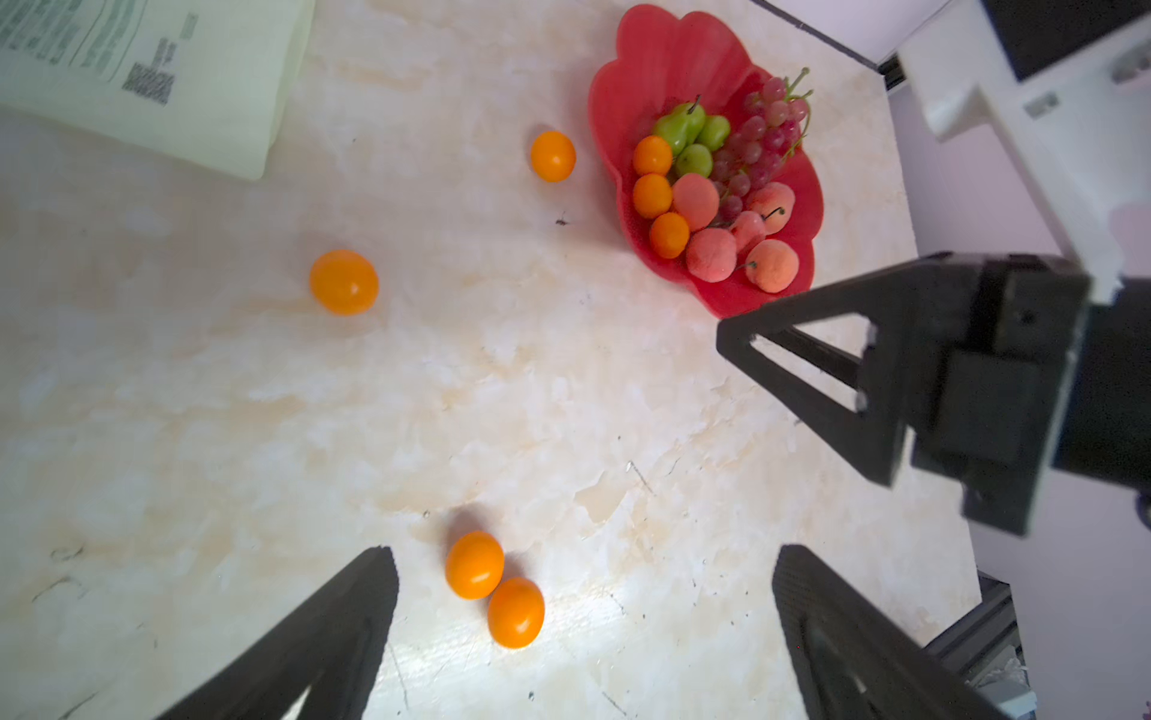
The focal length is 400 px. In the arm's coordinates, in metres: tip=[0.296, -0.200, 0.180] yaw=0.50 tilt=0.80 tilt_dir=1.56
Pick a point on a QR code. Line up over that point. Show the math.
QR code: pixel (150, 83)
Spot straight below the gripper: (449, 490)
Gap right in the image ≈ -0.156 m
Gap up in the image ≈ 0.186 m
Image right, in the arm's axes = (cos(yaw), sin(yaw)) = (cos(0.50), sin(0.50)) = (0.878, 0.479)
Image up, in the arm's axes = (-sin(yaw), cos(yaw)) = (-0.479, 0.878)
Move = gap right · image right + gap up · image up = -0.156 · (0.878, 0.479) + 0.186 · (-0.479, 0.878) = (-0.226, 0.089) m
Goal = tip + move = (0.296, -0.200) + (-0.226, 0.089) = (0.070, -0.111) m
Distance to move = √((-0.226)² + 0.089²) = 0.243 m
Lined up already (within 0.02 m)? 0.243 ≥ 0.02, so no
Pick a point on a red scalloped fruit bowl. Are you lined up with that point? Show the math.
Red scalloped fruit bowl: pixel (681, 58)
Spot straight below the gripper: (449, 490)
Gap right in the image ≈ 0.168 m
Gap up in the image ≈ 0.330 m
Image right, in the arm's axes = (cos(yaw), sin(yaw)) = (cos(0.50), sin(0.50)) = (0.878, 0.479)
Image up, in the arm's axes = (-sin(yaw), cos(yaw)) = (-0.479, 0.878)
Move = gap right · image right + gap up · image up = 0.168 · (0.878, 0.479) + 0.330 · (-0.479, 0.878) = (-0.011, 0.370) m
Goal = tip + move = (0.296, -0.200) + (-0.011, 0.370) = (0.285, 0.170) m
Distance to move = √((-0.011)² + 0.370²) = 0.370 m
Lined up (within 0.02 m)? 0.370 ≥ 0.02, so no
